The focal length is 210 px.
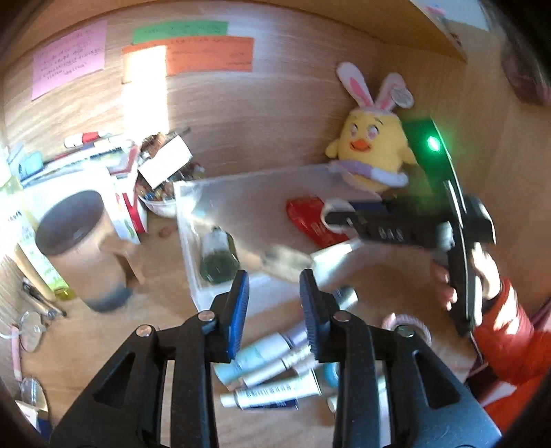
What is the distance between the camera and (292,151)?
42.7 centimetres

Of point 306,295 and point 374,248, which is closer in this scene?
point 306,295

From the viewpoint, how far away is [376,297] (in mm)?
231

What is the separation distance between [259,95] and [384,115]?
238 mm

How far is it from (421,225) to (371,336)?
0.351ft

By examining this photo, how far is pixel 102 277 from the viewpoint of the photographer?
145mm

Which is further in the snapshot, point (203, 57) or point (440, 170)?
point (203, 57)

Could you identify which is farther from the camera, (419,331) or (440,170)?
(419,331)

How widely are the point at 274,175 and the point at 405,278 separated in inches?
9.49

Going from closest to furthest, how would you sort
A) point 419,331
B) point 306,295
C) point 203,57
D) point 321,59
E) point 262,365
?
point 306,295 → point 262,365 → point 419,331 → point 203,57 → point 321,59

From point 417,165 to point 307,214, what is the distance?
0.967 feet

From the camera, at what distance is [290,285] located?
18.7 cm

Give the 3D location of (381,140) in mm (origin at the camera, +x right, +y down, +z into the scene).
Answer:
(195, -151, 332)

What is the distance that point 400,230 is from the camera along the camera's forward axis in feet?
0.47

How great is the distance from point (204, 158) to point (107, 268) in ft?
0.83

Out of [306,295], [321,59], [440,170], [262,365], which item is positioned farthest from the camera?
[321,59]

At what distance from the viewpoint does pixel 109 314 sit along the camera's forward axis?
0.17 m

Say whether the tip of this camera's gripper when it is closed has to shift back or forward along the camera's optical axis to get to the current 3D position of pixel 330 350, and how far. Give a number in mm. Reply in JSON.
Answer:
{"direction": "back", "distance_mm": 66}

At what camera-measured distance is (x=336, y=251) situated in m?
0.18

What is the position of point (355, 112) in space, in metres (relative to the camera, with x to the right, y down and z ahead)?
(0.163, -0.224, 0.369)

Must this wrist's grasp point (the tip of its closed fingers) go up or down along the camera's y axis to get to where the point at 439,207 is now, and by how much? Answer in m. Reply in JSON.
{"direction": "up", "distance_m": 0.047}

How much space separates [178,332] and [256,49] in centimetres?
37.8

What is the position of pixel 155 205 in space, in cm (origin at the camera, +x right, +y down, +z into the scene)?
(-16.1, -2.3, 25.2)

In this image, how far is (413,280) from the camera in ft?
0.82

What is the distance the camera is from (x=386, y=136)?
32.8cm

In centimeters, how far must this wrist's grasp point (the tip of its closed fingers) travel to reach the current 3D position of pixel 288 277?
4.3

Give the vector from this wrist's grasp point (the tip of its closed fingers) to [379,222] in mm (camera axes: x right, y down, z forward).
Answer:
(84, -35, 24)
